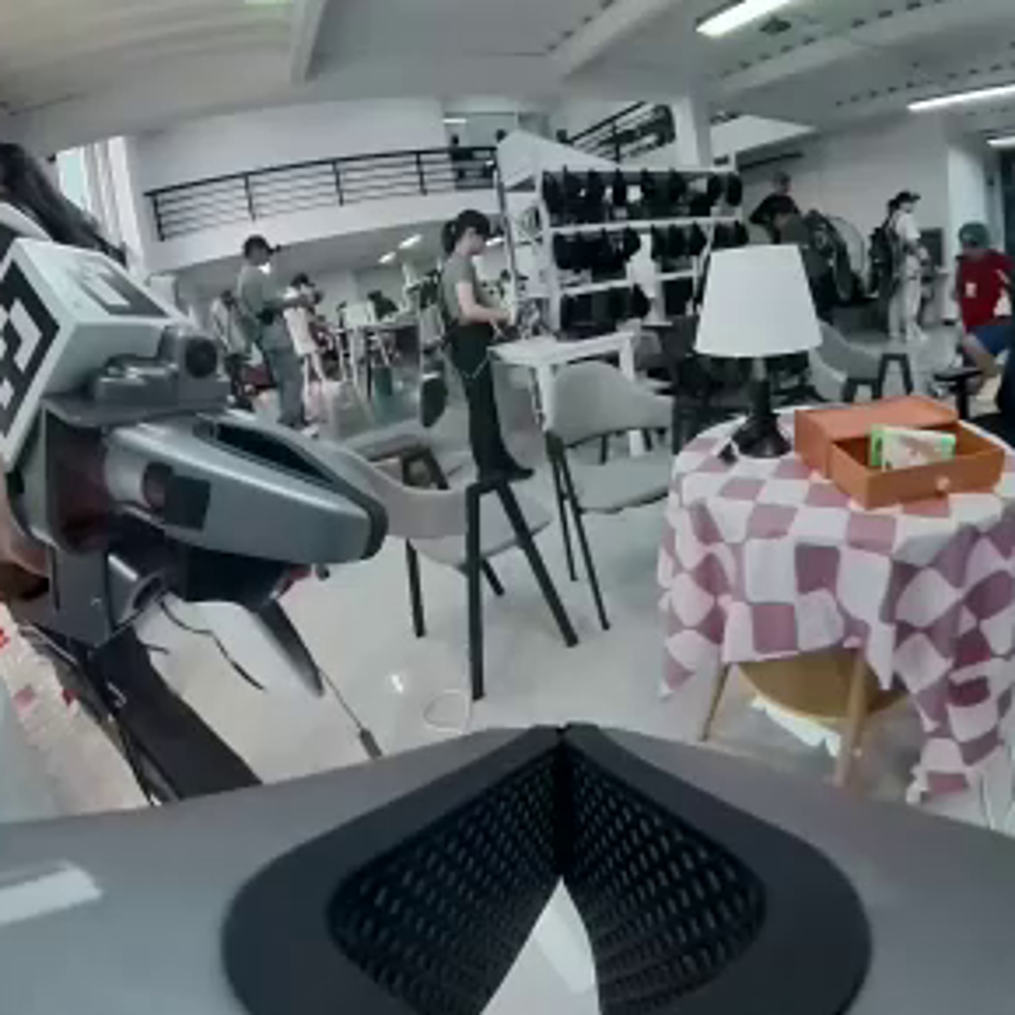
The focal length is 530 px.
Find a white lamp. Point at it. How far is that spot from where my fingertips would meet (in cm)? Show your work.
Where the fingertips would meet: pixel (542, 723), depth ≈ 10.7 cm
White lamp: pixel (761, 309), depth ≈ 80.6 cm
Forward = object depth - fingertip depth = 80.6 - 10.7 = 69.9 cm
Right of the fingertips ≈ 30.6 cm
Down from the fingertips ≈ -31.9 cm
Distance = √(forward² + right² + down²) = √(69.9² + 30.6² + (-31.9)²) = 82.7 cm
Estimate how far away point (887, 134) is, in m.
4.653
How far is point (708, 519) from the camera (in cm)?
80.6
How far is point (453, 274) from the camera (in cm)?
231.9
